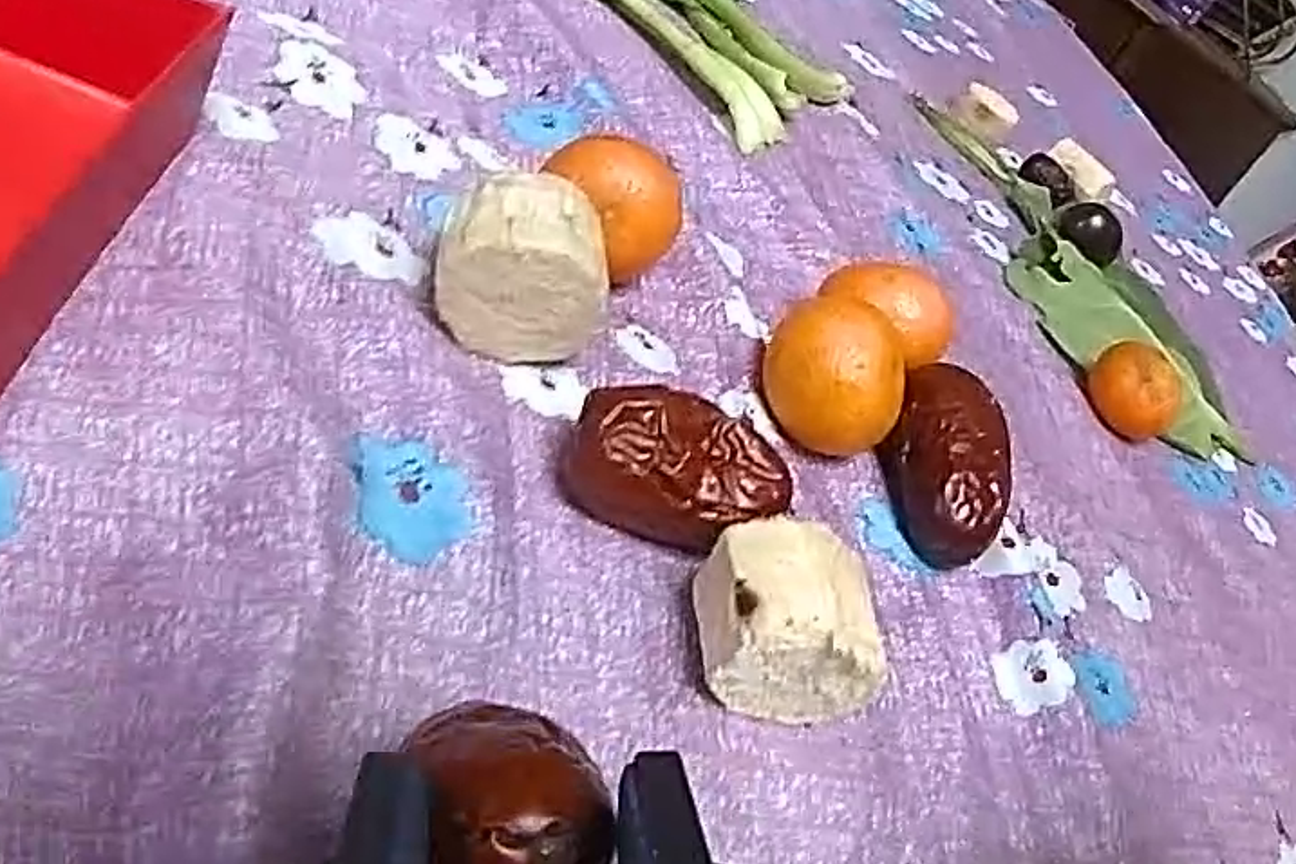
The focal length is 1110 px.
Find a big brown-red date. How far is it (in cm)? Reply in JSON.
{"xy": [662, 463], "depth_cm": 20.2}
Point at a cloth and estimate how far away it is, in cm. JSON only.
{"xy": [1193, 732], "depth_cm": 25.5}
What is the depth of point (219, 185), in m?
0.23
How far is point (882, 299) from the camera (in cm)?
26.0
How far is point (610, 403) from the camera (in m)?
0.20
